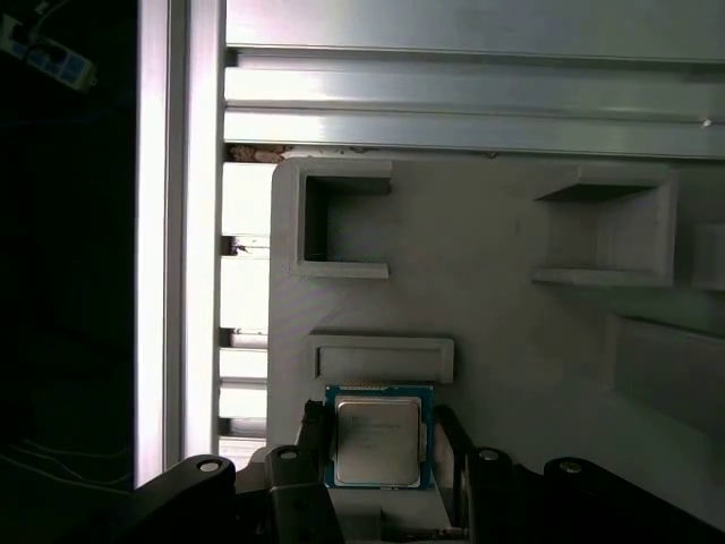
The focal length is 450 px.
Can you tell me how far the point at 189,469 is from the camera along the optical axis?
10.0 centimetres

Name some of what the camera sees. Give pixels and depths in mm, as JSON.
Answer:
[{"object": "cpu", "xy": [380, 440], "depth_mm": 154}, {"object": "grey tray", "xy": [510, 341], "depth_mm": 186}]

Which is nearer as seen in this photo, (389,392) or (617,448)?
(389,392)

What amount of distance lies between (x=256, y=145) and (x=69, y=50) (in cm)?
111.5

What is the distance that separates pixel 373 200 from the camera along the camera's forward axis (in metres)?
0.184

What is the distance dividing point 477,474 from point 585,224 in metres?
0.124

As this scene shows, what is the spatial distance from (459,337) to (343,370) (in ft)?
0.163

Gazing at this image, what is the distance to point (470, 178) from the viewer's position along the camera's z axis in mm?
183

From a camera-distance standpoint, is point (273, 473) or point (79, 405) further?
point (79, 405)

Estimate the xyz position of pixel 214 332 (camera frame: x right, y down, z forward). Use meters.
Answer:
(-0.063, 0.023, 0.196)

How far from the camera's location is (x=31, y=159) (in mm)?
1014

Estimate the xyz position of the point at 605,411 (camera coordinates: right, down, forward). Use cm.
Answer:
(10.3, 5.5, 18.7)

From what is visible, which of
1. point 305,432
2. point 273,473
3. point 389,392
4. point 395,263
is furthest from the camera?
point 395,263

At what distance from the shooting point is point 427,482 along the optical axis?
6.06 inches

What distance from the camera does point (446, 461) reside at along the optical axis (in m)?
0.125

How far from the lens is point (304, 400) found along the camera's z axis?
189mm

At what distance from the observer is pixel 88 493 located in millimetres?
1068

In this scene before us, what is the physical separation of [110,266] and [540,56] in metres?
1.069
